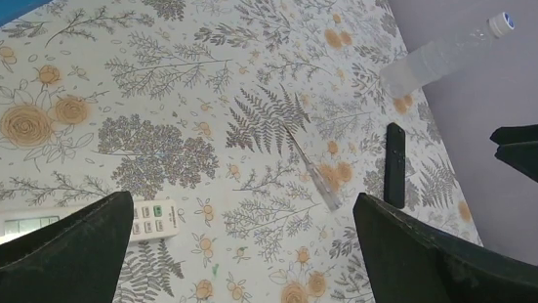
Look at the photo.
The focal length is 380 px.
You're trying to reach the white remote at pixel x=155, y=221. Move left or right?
left
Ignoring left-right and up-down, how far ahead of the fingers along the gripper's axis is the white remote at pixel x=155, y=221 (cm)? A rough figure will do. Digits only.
9
